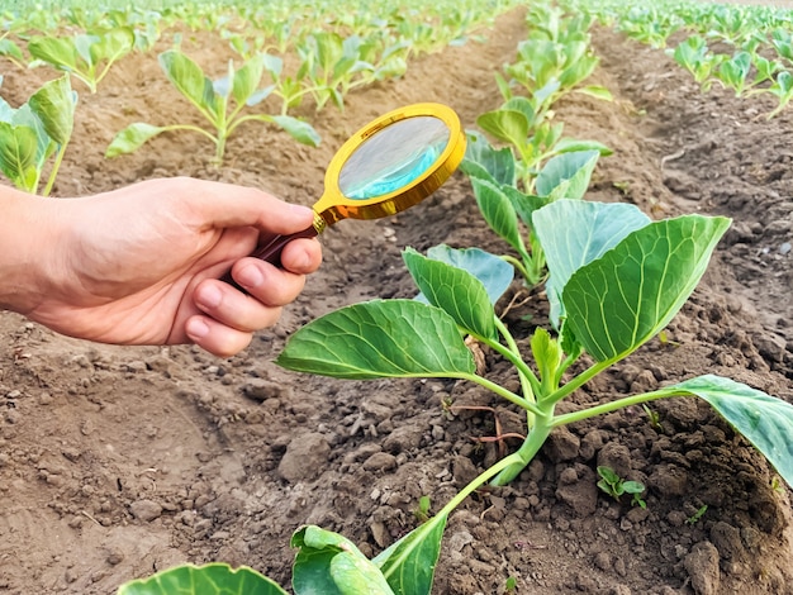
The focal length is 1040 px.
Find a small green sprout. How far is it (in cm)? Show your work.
Location: (620, 486)
Edges: (598, 474), (646, 503)
Apparent span = √((646 − 598)² + (503 − 474)²) = 56 px
Real span ≈ 2.8 cm
Distance from the camera = focal length × real span ÷ apparent span = 1040 × 2.8 ÷ 56 = 52.0 cm
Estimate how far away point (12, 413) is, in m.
0.634
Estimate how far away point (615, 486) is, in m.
0.511
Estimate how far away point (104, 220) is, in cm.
54.9
